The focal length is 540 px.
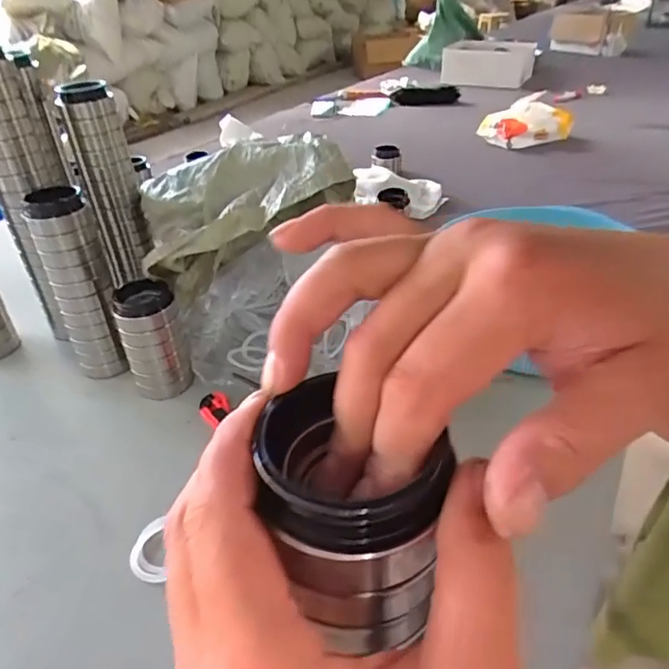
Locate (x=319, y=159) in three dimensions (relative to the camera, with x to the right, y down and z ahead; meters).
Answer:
(-0.017, -0.199, 0.612)

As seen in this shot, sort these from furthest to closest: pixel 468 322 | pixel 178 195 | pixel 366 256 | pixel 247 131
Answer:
pixel 247 131
pixel 178 195
pixel 366 256
pixel 468 322

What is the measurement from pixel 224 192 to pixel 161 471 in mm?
355

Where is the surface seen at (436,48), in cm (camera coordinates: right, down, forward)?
(44.8, -125.0, 236.0)

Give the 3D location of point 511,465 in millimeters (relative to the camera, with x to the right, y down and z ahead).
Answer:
(46, 34, 141)

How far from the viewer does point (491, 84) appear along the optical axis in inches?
77.73

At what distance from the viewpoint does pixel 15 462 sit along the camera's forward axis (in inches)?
22.11

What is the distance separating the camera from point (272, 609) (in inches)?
5.31

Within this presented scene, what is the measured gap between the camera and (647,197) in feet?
3.390

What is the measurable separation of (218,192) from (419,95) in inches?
50.61

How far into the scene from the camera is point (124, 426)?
23.69 inches

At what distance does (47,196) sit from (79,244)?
0.061m

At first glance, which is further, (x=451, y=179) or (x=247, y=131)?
(x=247, y=131)

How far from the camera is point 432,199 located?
1.046m

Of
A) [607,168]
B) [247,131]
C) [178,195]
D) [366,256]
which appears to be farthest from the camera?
[247,131]

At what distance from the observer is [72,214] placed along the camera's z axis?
0.588 m

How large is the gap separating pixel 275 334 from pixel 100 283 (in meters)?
0.531

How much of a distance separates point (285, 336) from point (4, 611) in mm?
422

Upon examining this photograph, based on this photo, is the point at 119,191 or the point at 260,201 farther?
the point at 119,191

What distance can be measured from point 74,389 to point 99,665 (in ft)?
1.144

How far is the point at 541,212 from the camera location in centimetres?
74.3

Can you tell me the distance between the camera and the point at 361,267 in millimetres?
178

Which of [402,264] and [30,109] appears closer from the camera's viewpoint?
[402,264]
